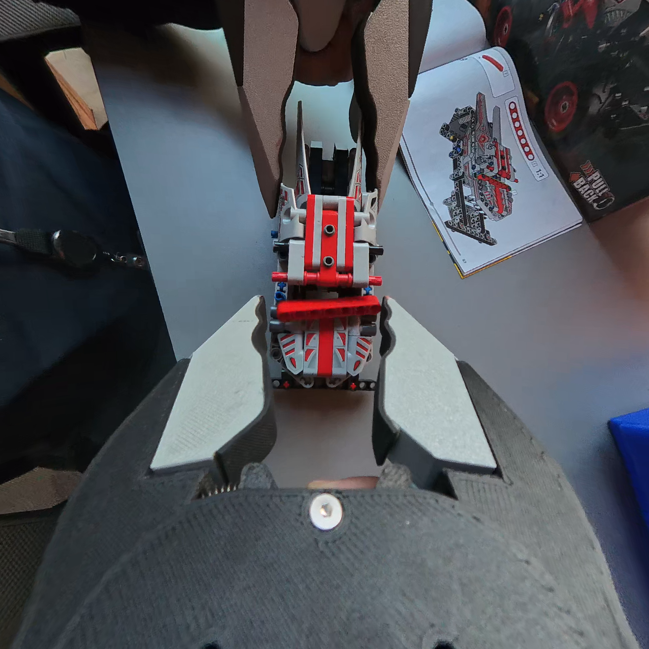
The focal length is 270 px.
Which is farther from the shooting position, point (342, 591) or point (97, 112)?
point (97, 112)

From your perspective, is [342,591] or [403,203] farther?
[403,203]

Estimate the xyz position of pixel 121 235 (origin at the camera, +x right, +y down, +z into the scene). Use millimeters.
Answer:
(-192, -84, 258)

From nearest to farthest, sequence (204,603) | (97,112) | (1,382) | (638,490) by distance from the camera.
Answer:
(204,603)
(1,382)
(638,490)
(97,112)

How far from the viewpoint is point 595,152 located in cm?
22.1

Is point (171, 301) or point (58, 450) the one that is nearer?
point (171, 301)

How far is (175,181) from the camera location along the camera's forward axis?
0.234 meters

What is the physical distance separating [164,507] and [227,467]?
0.55 inches

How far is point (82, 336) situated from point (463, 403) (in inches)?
11.01

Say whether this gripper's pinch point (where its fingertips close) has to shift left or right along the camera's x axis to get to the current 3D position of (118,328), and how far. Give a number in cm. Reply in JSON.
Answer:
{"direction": "left", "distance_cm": 19.0}

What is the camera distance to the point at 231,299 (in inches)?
8.78

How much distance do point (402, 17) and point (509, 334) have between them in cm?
22.0

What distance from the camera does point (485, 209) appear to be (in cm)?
24.4

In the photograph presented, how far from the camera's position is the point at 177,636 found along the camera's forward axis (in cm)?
3.7

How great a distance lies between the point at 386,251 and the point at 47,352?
273mm

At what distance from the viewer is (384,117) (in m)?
0.153

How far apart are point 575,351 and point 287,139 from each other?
310 mm

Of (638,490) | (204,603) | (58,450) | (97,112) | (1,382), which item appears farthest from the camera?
(97,112)

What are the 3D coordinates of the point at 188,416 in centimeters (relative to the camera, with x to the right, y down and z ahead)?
(-3.6, 2.4, 7.2)

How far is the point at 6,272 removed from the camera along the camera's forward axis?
183mm

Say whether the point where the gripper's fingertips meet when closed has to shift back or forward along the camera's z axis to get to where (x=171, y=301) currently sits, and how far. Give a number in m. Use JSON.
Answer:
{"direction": "forward", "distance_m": 0.067}

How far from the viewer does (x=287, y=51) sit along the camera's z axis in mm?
132

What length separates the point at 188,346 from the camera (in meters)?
0.216

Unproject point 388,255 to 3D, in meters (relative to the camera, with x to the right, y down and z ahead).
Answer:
(0.056, -0.060, 0.235)

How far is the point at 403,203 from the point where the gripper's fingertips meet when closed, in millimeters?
146

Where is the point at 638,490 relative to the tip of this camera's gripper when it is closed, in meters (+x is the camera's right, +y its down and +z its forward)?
(0.235, 0.138, 0.051)

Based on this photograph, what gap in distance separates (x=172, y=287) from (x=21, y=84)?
0.375 meters
